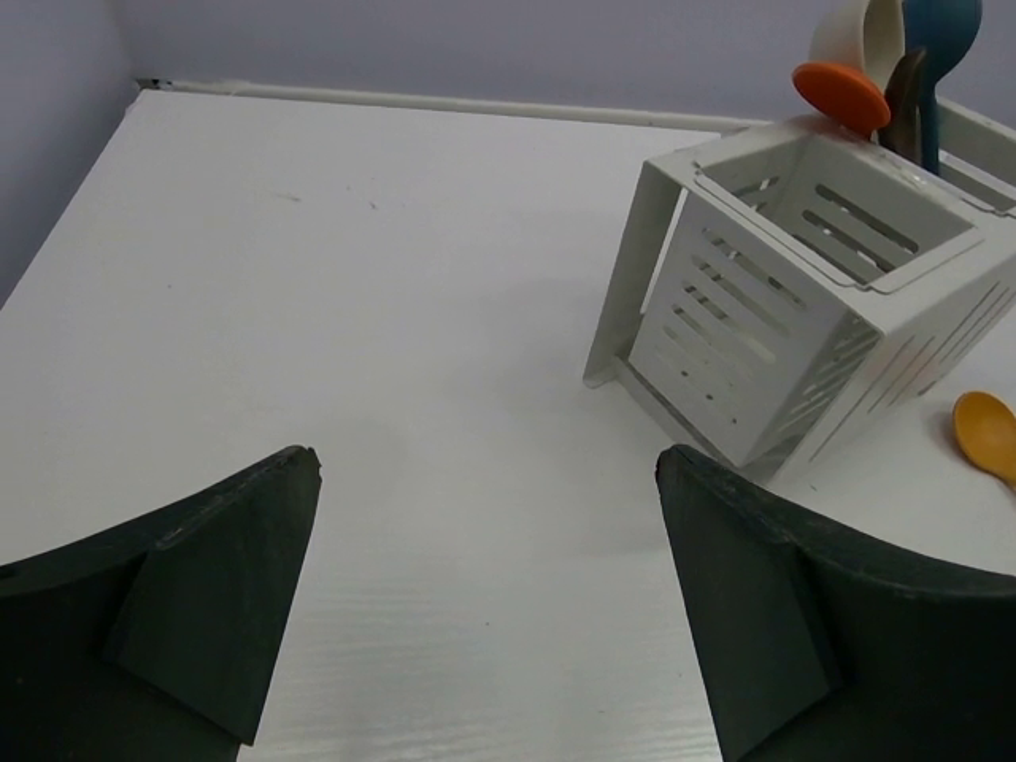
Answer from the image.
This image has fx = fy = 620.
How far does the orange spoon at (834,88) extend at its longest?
4.1 cm.

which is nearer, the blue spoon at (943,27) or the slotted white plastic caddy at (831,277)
The slotted white plastic caddy.

